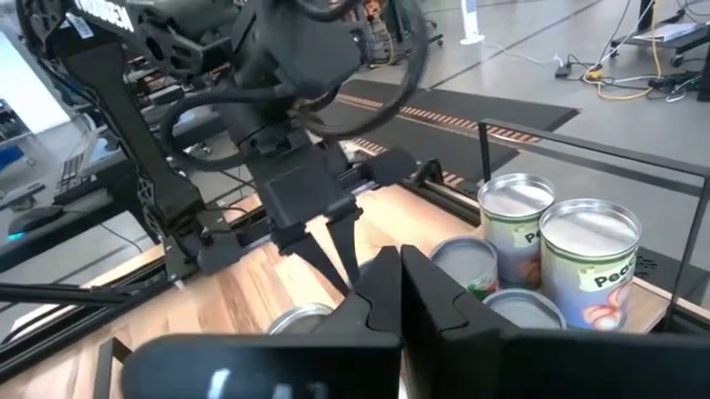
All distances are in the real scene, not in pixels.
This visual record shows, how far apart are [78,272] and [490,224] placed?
9.535ft

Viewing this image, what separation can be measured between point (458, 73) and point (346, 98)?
1.321m

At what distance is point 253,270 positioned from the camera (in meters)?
0.602

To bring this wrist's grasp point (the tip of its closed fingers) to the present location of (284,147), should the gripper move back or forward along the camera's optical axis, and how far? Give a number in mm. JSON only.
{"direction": "forward", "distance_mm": 157}

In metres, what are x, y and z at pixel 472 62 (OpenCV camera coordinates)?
(1.307, -1.616, 4.126)

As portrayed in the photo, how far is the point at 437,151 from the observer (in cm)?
269.3

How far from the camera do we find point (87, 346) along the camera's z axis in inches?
22.26

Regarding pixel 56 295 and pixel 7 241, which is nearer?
pixel 56 295

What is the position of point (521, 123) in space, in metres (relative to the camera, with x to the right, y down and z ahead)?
(1.212, -0.589, 2.659)

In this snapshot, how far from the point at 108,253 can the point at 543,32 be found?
4.904 metres

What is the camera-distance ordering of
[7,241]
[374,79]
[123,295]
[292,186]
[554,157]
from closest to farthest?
[292,186] < [123,295] < [7,241] < [554,157] < [374,79]

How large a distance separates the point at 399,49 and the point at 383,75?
2.388 feet

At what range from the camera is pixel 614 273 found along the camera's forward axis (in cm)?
26.3

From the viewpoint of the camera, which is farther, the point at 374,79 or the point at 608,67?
the point at 374,79

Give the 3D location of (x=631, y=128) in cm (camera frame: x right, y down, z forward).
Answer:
(170.0, -46.6, 221.5)

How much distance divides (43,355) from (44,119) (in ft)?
17.647

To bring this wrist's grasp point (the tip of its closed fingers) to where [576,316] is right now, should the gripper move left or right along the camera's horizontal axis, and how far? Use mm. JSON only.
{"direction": "right", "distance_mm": 172}

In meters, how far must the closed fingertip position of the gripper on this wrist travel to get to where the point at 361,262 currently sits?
0.441

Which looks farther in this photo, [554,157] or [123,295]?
[554,157]

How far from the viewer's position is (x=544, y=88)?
9.980ft

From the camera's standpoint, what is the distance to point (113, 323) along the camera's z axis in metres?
0.596

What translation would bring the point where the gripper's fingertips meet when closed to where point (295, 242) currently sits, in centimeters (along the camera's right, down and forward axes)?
(-5.9, 1.2, 16.8)

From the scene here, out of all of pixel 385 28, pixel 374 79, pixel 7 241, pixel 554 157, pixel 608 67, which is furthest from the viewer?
pixel 385 28

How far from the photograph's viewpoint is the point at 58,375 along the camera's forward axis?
0.529 m

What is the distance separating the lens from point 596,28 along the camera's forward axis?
3824 millimetres

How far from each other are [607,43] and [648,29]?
381mm

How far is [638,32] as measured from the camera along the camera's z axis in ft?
9.849
